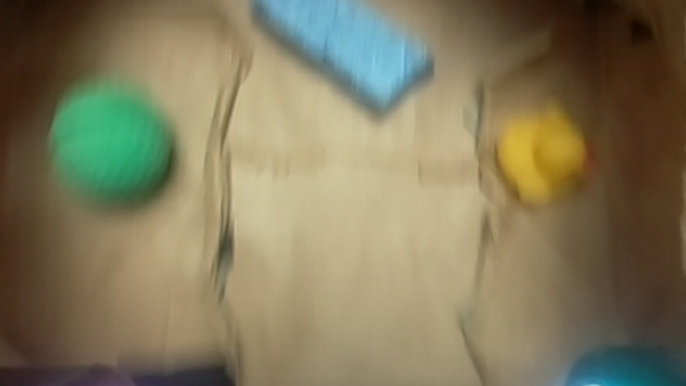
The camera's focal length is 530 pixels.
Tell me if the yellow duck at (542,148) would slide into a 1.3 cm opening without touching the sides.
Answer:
No
